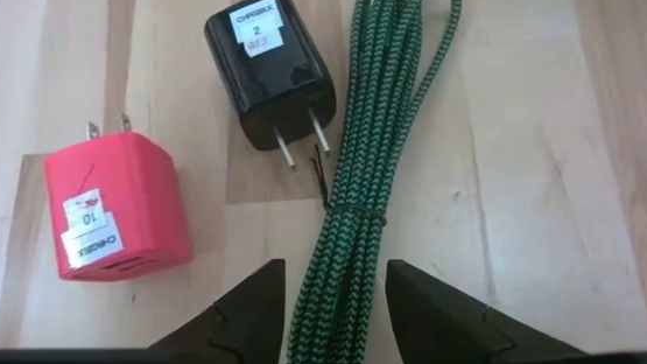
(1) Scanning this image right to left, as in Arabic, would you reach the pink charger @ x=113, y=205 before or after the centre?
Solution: After
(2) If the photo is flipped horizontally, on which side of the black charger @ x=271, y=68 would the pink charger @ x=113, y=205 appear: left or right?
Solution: Right
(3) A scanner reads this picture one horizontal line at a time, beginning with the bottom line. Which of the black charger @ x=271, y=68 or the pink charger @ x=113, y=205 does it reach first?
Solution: The pink charger
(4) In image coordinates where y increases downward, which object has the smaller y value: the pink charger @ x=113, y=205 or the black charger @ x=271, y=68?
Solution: The black charger
